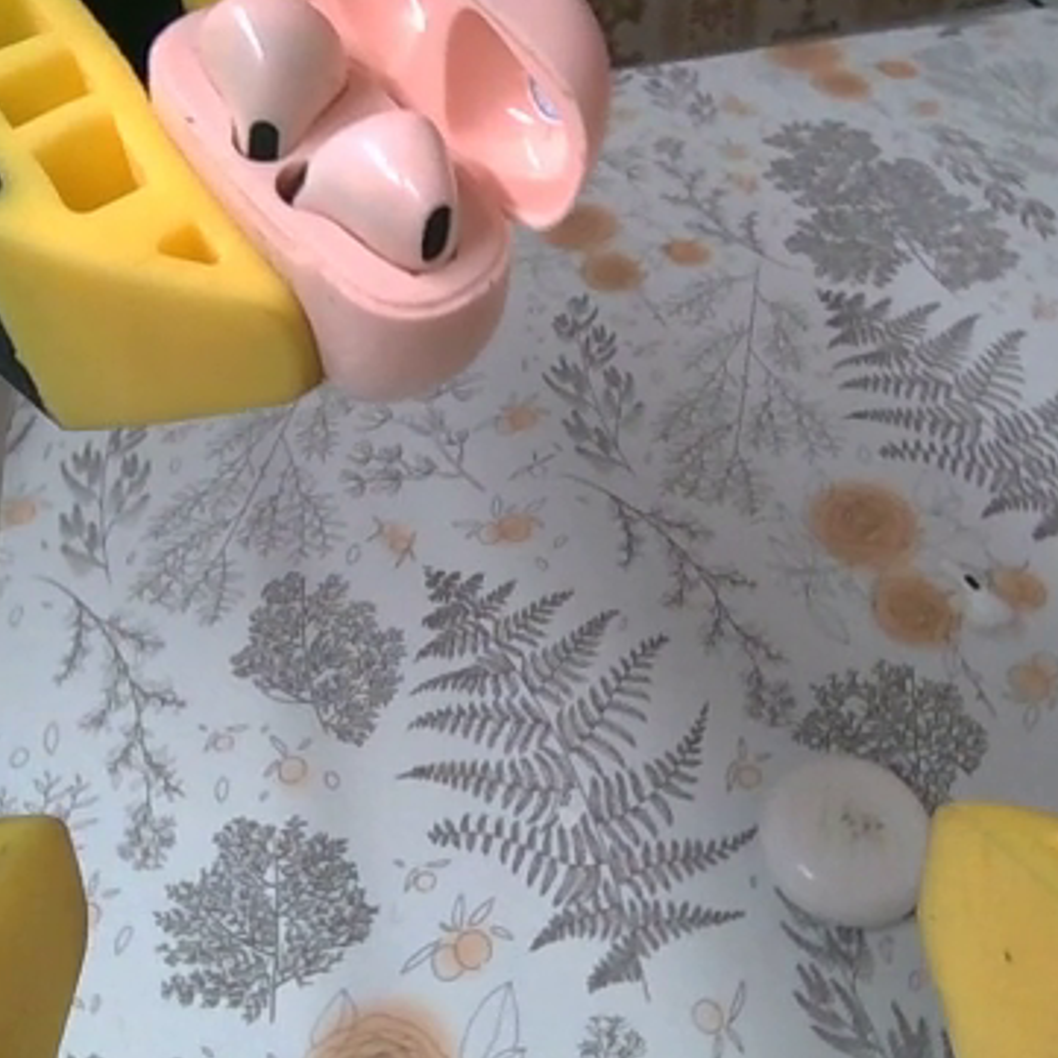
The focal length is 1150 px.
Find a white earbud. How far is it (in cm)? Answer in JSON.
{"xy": [379, 180], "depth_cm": 11.0}
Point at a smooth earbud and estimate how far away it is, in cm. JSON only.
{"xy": [276, 65], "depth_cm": 11.5}
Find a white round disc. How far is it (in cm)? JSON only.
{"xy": [842, 825], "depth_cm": 32.3}
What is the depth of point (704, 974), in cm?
31.6
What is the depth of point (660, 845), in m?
0.343
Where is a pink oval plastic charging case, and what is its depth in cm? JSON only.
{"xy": [464, 27], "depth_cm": 11.6}
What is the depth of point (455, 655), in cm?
39.4
